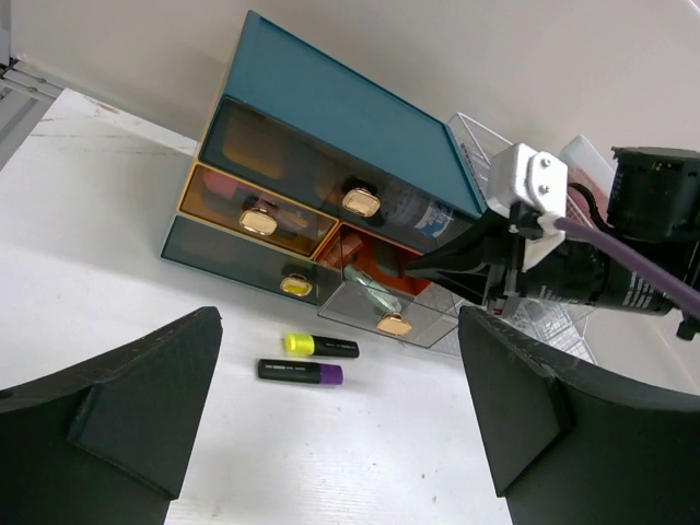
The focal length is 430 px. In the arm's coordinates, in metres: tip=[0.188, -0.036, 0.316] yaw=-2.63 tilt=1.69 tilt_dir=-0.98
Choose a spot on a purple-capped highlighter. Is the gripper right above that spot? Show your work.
Purple-capped highlighter: pixel (270, 369)
Going straight down, the gripper lands: below the picture
Offset right in the picture ≈ 0.076 m
Offset up in the picture ≈ 0.178 m
Picture right, in the arm's axes = (cos(yaw), sin(yaw)) = (cos(-2.63), sin(-2.63)) = (-0.872, -0.490)
Picture up, in the arm's axes = (-sin(yaw), cos(yaw)) = (0.490, -0.872)
Move = offset right * picture right + offset up * picture up = 0.076 * (-0.872, -0.490) + 0.178 * (0.490, -0.872) = (0.021, -0.192) m
Goal = tip + move = (0.188, -0.036) + (0.021, -0.192) = (0.209, -0.228) m
Length of the move = sqrt(0.021^2 + (-0.192)^2) = 0.193 m
Lined up (within 0.02 m)? 0.193 >= 0.02, so no
